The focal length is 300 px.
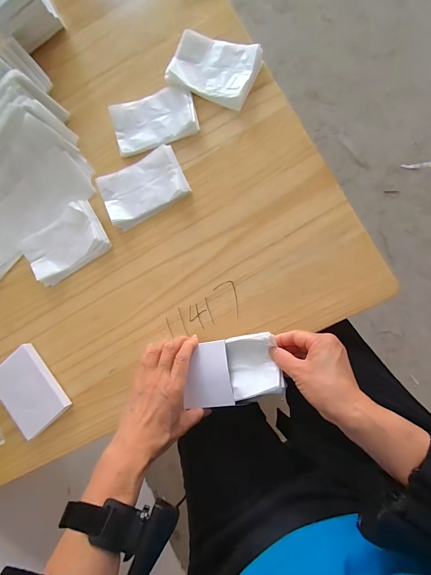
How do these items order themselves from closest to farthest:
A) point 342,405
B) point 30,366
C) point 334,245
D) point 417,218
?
point 342,405
point 334,245
point 30,366
point 417,218

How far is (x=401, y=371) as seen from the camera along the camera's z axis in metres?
0.83

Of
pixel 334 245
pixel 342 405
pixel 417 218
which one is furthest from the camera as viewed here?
pixel 417 218

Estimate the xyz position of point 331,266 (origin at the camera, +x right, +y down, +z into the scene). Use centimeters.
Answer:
(15.5, -2.9, 40.9)

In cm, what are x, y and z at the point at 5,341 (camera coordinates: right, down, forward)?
(-34.7, 9.0, 50.4)

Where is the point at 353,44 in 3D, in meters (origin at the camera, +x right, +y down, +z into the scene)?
(0.382, -0.674, 0.845)

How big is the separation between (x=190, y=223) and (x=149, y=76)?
26.9cm

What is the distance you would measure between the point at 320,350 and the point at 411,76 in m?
1.04

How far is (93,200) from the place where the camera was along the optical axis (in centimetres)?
48.8

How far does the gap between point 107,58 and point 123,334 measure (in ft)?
1.51

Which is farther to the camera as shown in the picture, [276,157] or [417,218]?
[417,218]

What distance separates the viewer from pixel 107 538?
0.900 feet

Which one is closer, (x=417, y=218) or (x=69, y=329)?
(x=69, y=329)

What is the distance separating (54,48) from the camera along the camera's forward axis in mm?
507

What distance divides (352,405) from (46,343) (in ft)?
1.50

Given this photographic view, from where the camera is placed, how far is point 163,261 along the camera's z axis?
0.47 meters

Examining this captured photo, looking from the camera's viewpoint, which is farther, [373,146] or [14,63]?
[373,146]

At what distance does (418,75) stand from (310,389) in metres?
1.08

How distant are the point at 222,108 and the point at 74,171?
0.25m

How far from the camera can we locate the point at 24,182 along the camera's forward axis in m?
0.48

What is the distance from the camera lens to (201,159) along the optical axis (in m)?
0.47

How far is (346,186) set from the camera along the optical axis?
88.0 cm

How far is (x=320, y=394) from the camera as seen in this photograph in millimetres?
300
